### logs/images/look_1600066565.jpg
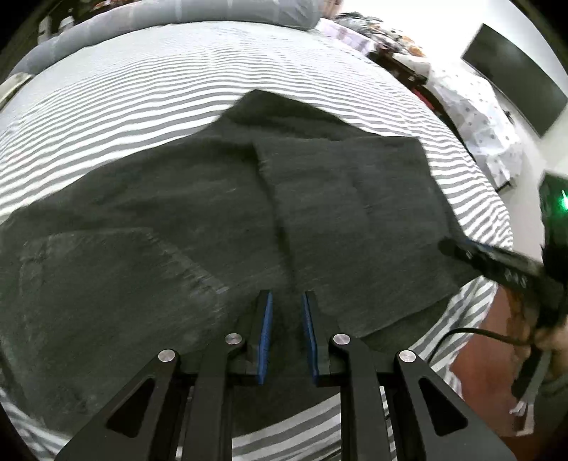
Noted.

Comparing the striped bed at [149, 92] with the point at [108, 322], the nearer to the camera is the point at [108, 322].
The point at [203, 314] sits 101 millimetres from the camera.
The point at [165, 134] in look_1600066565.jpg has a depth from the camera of 130 millimetres.
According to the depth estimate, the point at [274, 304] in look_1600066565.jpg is 113 millimetres from the camera.
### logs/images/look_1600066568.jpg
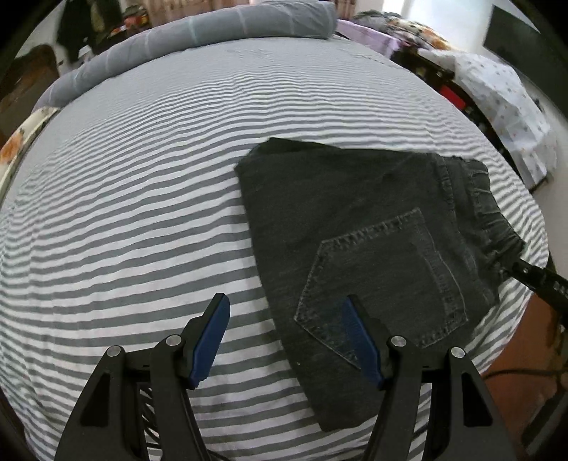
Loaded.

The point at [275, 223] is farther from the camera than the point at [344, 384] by 55 millimetres.
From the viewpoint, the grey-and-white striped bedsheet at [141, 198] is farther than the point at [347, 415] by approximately 76 millimetres.
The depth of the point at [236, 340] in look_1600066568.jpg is 137 millimetres.
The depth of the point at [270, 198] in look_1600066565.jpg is 136 millimetres.
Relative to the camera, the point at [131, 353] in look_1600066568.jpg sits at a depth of 63 millimetres.
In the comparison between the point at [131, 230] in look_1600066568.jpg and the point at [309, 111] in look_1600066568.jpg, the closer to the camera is the point at [131, 230] in look_1600066568.jpg.
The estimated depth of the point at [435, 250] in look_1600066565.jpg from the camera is 163 millimetres.
